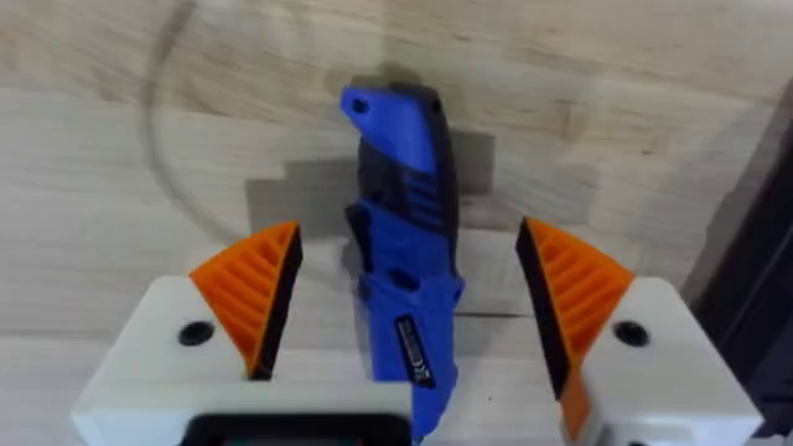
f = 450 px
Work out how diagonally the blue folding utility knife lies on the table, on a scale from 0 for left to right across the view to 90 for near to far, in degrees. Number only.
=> 84
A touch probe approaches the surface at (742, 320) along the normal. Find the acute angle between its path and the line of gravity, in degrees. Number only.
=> 86
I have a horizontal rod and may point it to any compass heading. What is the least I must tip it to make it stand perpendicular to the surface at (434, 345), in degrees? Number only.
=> 68
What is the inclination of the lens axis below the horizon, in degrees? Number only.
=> 64
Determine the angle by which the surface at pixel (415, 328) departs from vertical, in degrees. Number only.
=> 84
